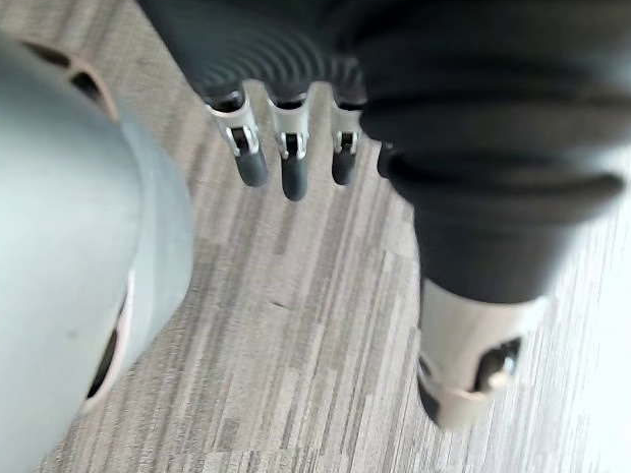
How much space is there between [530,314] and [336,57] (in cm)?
7.3

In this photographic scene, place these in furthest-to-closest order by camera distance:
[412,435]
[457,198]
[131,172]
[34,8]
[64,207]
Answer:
1. [412,435]
2. [34,8]
3. [131,172]
4. [64,207]
5. [457,198]

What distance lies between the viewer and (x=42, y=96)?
0.298 ft

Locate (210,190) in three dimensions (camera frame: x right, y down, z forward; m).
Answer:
(-0.193, -0.085, 0.576)

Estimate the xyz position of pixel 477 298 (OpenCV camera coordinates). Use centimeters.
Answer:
(3.6, 1.4, 6.7)

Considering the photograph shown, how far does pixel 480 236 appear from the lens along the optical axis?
62 mm

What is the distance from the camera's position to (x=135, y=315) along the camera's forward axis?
12.9 cm

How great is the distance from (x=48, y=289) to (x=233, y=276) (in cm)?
52.0

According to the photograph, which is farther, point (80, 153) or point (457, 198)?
point (80, 153)

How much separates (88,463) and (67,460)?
0.095ft

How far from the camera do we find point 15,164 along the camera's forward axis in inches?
3.03

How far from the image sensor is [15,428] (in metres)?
0.09

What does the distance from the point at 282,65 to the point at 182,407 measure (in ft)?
2.06

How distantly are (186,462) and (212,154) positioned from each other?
1.842 feet

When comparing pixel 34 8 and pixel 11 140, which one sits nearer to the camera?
pixel 11 140

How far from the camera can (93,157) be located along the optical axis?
98mm

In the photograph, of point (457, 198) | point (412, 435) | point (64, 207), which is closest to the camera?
point (457, 198)

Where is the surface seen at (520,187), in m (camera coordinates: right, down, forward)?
(0.037, -0.009, 0.055)

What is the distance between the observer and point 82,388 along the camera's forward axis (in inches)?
4.41

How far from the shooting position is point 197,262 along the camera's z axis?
566 mm

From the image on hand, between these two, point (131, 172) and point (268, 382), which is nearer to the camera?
point (131, 172)

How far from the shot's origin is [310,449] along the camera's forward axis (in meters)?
0.68

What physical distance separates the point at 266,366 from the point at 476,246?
0.64 m
